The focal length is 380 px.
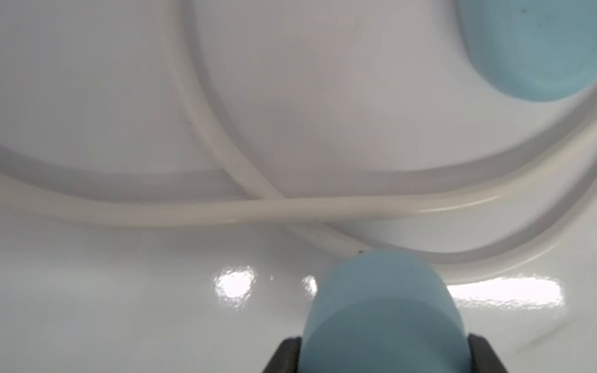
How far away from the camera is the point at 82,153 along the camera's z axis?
0.418 feet

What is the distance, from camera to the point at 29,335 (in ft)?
0.47

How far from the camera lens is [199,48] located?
0.12 metres

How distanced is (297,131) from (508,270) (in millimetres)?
87

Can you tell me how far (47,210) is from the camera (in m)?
0.13

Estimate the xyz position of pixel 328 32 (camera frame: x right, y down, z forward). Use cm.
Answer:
(0.9, -4.3, 11.1)

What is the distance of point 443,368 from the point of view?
0.08 m

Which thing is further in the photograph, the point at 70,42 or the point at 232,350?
the point at 232,350

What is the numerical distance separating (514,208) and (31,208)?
0.15m

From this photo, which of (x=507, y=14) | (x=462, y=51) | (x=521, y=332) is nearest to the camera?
(x=507, y=14)

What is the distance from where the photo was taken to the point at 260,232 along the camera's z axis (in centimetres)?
13.0

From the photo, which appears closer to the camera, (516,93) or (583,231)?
(516,93)

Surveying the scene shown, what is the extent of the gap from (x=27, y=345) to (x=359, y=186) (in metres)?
0.11

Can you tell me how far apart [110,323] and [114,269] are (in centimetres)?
1.7

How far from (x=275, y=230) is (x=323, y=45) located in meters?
0.06

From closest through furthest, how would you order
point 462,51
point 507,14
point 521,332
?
point 507,14 < point 462,51 < point 521,332

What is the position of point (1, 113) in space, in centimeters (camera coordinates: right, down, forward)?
(-8.0, -2.0, 12.6)

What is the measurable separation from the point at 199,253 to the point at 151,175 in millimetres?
27

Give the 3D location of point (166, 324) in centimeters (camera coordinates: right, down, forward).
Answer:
(-4.0, 4.1, 14.1)

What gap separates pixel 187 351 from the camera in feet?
0.47

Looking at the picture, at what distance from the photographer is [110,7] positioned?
0.378 feet

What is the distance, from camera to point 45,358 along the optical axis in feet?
0.48

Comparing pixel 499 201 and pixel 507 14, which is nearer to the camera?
pixel 507 14
